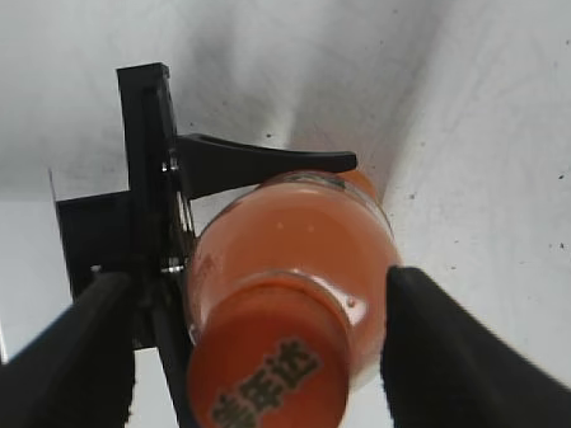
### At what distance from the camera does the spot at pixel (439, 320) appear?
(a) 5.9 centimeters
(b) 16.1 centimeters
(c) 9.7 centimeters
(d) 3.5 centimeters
(c)

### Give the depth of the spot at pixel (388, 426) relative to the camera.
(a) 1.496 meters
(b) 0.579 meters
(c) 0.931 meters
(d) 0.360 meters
(d)

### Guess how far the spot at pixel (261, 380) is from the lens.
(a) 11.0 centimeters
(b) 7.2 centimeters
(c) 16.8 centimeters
(a)

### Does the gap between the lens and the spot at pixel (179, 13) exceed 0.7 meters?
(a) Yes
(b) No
(b)

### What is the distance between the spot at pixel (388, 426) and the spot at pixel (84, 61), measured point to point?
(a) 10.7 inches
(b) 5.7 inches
(a)

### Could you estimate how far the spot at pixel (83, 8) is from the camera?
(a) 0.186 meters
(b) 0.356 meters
(b)

